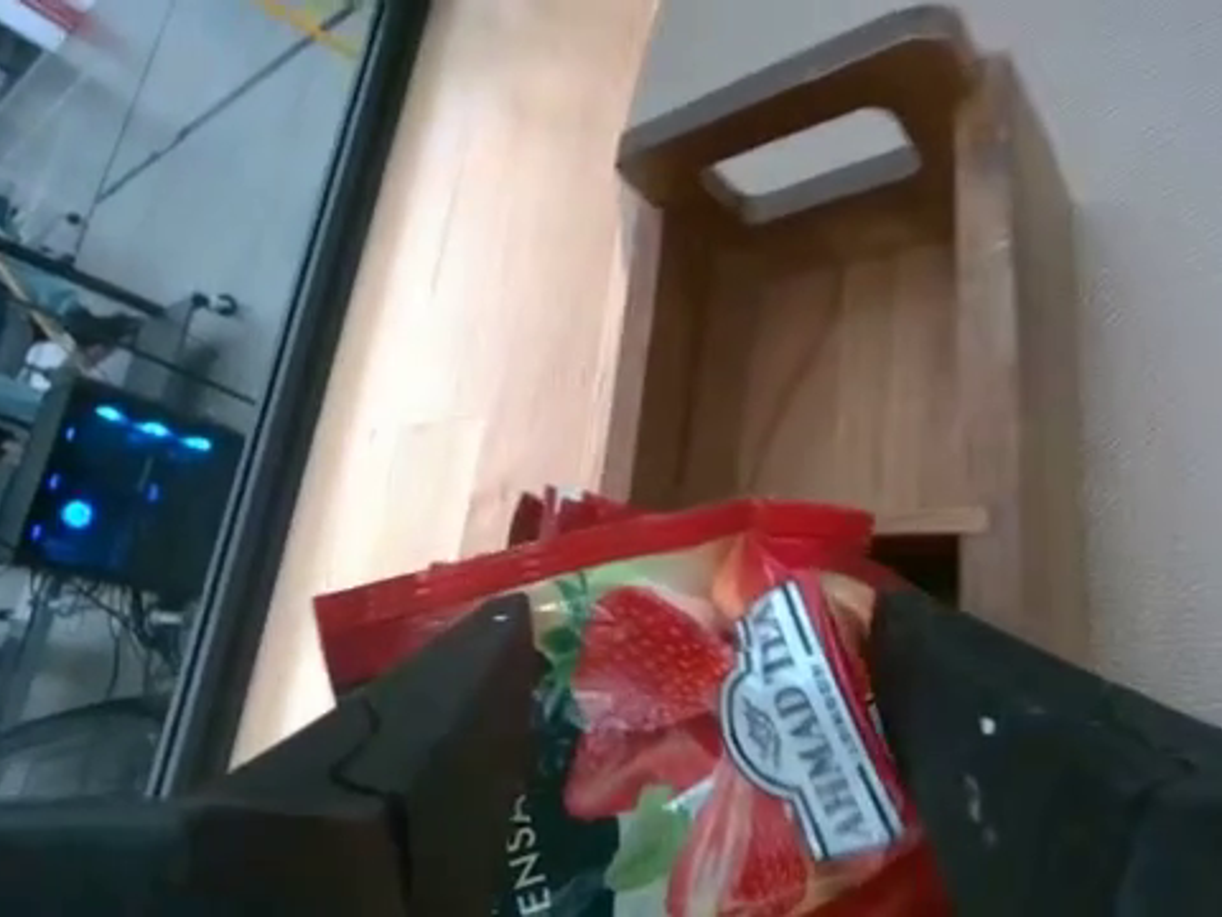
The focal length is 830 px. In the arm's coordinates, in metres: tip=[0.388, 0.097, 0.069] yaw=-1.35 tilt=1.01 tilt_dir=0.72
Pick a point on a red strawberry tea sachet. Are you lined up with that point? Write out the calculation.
Red strawberry tea sachet: at (716, 803)
Going straight down, the gripper lands at: (694, 610)
Offset right in the image ≈ 0.005 m
Offset up in the image ≈ -0.025 m
Image right, in the arm's axes = (cos(yaw), sin(yaw)) = (cos(-1.35), sin(-1.35)) = (0.219, -0.976)
Image up, in the arm's axes = (-sin(yaw), cos(yaw)) = (0.976, 0.219)
Move = offset right · image right + offset up · image up = 0.005 · (0.219, -0.976) + (-0.025) · (0.976, 0.219) = (-0.023, -0.010) m
Goal = tip + move = (0.388, 0.097) + (-0.023, -0.010) = (0.365, 0.087) m
Distance to move = √((-0.023)² + (-0.010)²) = 0.025 m
Lined up (within 0.02 m)? 0.025 ≥ 0.02, so no
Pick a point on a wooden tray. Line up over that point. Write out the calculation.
Wooden tray: at (851, 365)
Going straight down, the gripper lands at: (694, 610)
Offset right in the image ≈ 0.005 m
Offset up in the image ≈ 0.073 m
Image right, in the arm's axes = (cos(yaw), sin(yaw)) = (cos(-1.35), sin(-1.35)) = (0.219, -0.976)
Image up, in the arm's axes = (-sin(yaw), cos(yaw)) = (0.976, 0.219)
Move = offset right · image right + offset up · image up = 0.005 · (0.219, -0.976) + 0.073 · (0.976, 0.219) = (0.072, 0.011) m
Goal = tip + move = (0.388, 0.097) + (0.072, 0.011) = (0.460, 0.108) m
Distance to move = √(0.072² + 0.011²) = 0.073 m
Lined up to begin with (within 0.02 m)? 0.073 ≥ 0.02, so no
